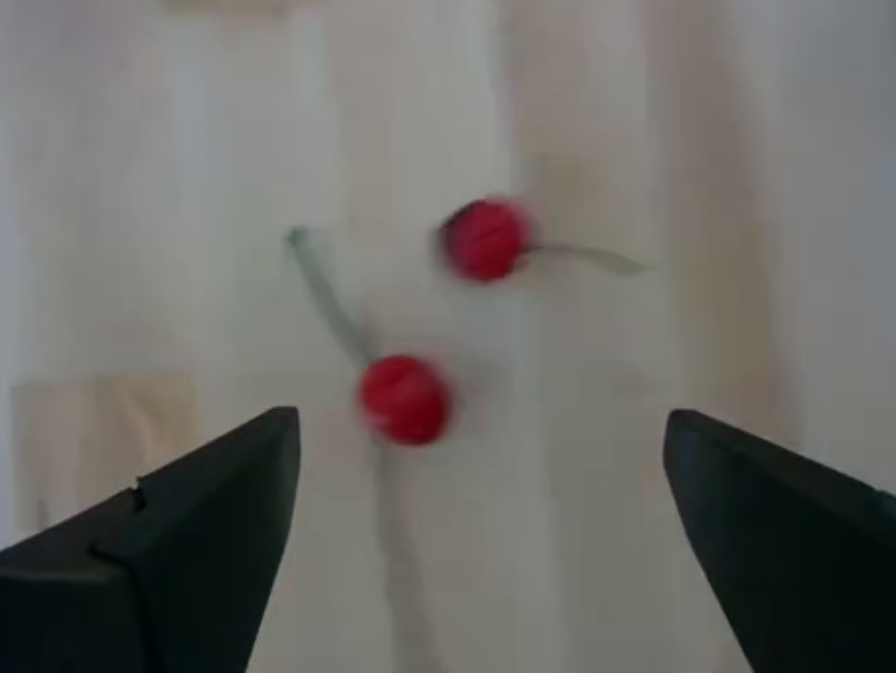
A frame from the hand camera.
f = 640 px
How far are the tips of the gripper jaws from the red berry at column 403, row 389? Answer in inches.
It's 2 in.
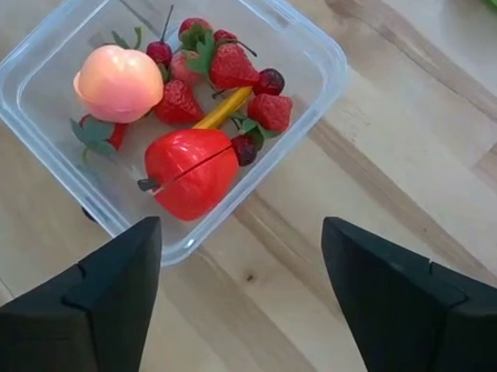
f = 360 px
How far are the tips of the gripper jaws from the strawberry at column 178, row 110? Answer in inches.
It's 6 in.
